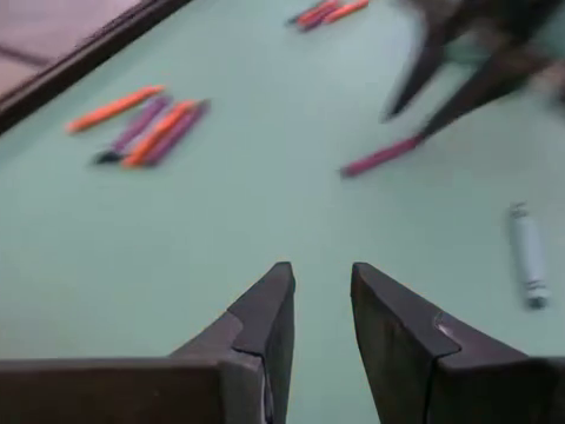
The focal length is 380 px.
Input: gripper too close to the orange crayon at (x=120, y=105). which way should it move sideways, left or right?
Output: right
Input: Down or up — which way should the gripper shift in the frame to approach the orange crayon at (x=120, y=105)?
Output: up
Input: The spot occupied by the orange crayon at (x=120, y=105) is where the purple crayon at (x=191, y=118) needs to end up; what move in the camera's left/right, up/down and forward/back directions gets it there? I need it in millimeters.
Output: left: 68 / up: 13 / forward: 2
